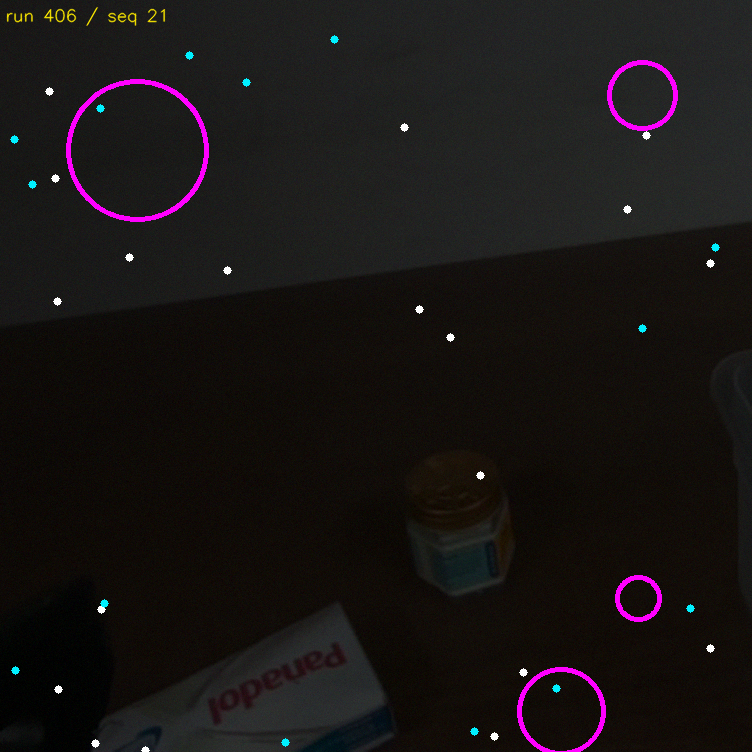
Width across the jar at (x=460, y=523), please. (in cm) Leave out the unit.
4.4

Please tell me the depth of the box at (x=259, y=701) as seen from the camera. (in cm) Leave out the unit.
25.9

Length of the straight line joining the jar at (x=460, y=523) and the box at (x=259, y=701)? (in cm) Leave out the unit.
9.6

